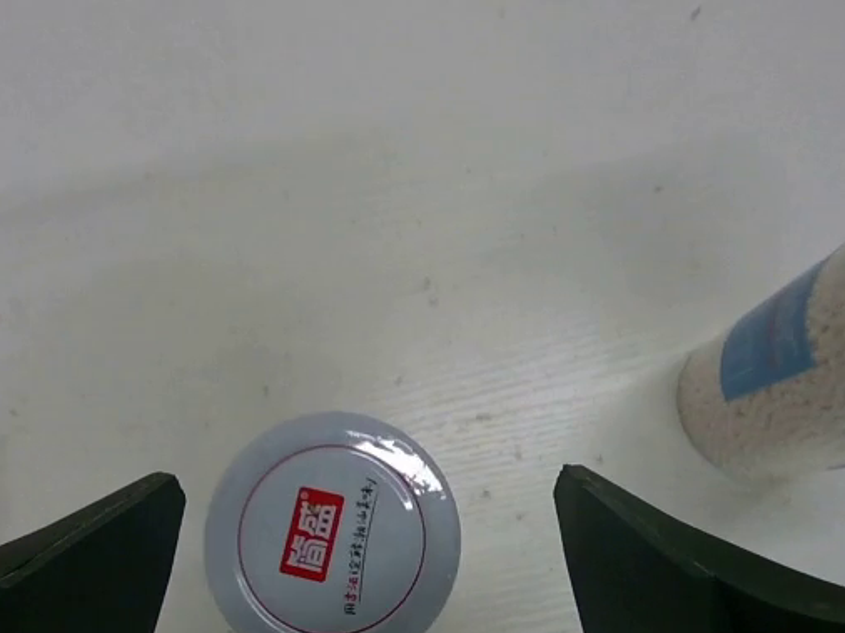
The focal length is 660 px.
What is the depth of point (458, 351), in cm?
26.6
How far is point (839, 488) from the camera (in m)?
0.247
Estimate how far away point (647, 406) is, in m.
0.257
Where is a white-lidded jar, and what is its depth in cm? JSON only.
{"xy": [331, 535], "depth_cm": 15.7}
